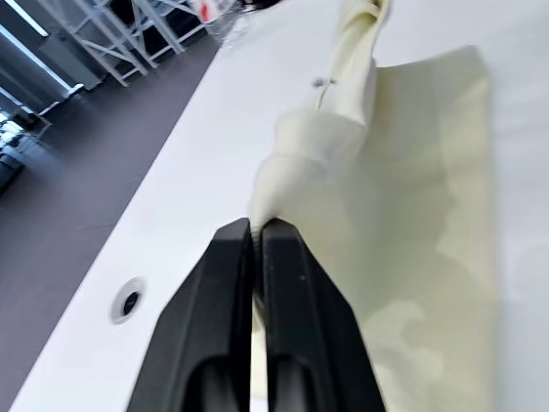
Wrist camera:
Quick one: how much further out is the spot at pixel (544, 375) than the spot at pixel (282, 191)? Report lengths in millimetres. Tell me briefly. That's about 52 mm.
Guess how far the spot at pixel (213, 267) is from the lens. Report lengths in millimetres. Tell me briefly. Maybe 67 mm.
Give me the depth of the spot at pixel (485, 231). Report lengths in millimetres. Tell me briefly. Approximately 199 mm.
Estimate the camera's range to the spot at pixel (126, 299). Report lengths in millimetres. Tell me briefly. I'd estimate 387 mm.
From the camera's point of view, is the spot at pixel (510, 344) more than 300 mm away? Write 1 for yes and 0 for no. 0
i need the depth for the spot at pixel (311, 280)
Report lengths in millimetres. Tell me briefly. I'd say 64 mm.
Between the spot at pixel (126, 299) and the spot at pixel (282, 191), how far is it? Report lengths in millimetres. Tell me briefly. I'd say 376 mm.
